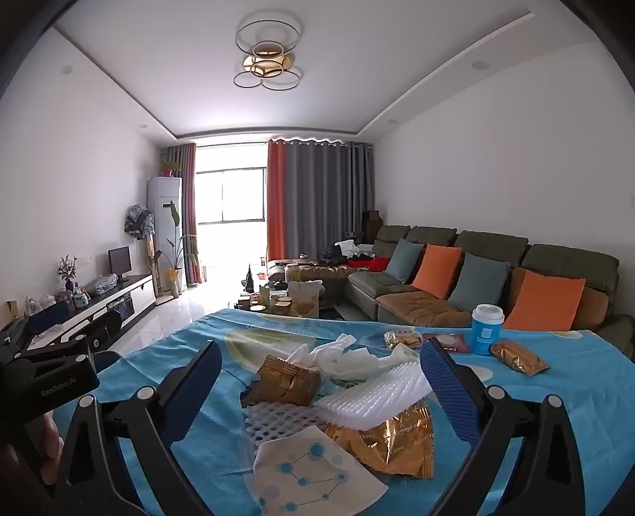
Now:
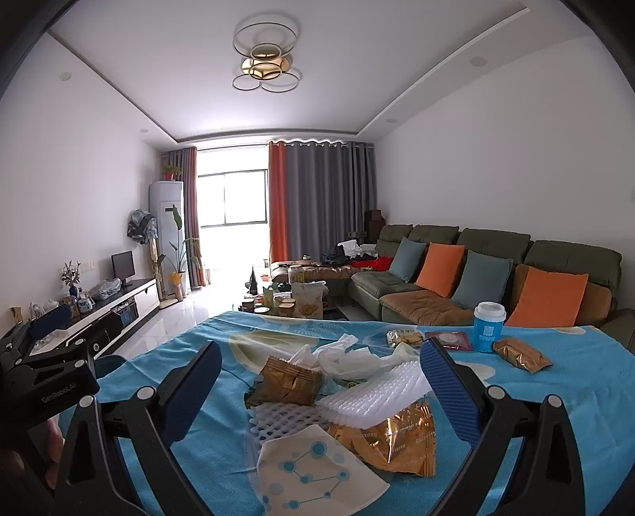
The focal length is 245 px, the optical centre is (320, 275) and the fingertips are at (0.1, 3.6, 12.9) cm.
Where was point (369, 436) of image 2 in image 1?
[368, 437]
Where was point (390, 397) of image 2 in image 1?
[390, 398]
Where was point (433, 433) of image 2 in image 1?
[431, 435]
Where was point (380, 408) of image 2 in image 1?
[379, 409]
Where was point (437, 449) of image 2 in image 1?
[435, 451]
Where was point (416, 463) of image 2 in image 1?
[415, 465]
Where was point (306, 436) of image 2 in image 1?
[304, 437]
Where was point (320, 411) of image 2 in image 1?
[318, 412]
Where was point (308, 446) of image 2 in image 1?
[306, 447]
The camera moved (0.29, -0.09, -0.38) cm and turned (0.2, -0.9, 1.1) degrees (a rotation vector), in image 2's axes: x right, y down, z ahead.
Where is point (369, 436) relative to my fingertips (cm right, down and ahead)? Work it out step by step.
Same point in image 1: (368, 437)
Lens distortion: too large to triangulate
Estimated depth: about 16.7 cm
Right of the camera: about 4.0 cm
Down from the camera: about 13.2 cm
From the fingertips = (right, down, depth) - fingertips = (4.0, 13.2, 16.7) - (0.1, 3.6, 12.9) = (3.9, 9.6, 3.8) cm
Between the fingers? no
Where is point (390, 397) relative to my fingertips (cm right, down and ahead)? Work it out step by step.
Same point in image 1: (390, 398)
Lens distortion: too large to triangulate
Estimated depth: about 17.2 cm
Right of the camera: about 5.5 cm
Down from the camera: about 9.7 cm
From the fingertips = (right, down, depth) - fingertips = (5.5, 9.7, 17.2) - (0.1, 3.6, 12.9) = (5.4, 6.1, 4.3) cm
Between the fingers? no
